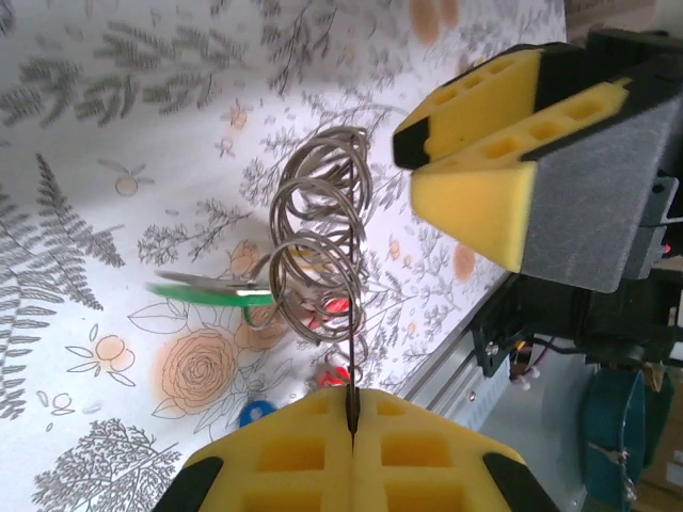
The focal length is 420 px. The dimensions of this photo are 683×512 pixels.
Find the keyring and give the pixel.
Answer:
(318, 241)

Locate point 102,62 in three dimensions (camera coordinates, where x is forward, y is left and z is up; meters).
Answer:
(0.161, 0.095, 0.076)

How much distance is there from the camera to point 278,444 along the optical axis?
0.235 feet

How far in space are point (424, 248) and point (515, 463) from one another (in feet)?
0.909

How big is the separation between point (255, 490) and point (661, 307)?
0.409 metres

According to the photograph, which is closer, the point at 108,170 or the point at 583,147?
the point at 583,147

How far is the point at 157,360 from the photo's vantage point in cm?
18.4

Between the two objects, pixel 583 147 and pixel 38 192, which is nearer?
pixel 583 147

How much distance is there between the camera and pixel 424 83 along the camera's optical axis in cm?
31.9

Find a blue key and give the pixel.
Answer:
(255, 412)

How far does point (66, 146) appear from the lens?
0.506ft

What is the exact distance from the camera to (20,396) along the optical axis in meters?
0.149

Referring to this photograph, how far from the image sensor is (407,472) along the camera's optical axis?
0.060 meters

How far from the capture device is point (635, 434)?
756 mm

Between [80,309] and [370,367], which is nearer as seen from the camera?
[80,309]

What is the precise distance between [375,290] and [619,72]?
0.188 m

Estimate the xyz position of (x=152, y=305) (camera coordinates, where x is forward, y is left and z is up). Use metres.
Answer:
(0.181, 0.085, -0.021)

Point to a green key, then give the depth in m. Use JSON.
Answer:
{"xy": [201, 288], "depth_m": 0.197}

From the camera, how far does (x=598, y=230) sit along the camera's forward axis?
0.115 metres

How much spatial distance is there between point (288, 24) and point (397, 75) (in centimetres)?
9.8
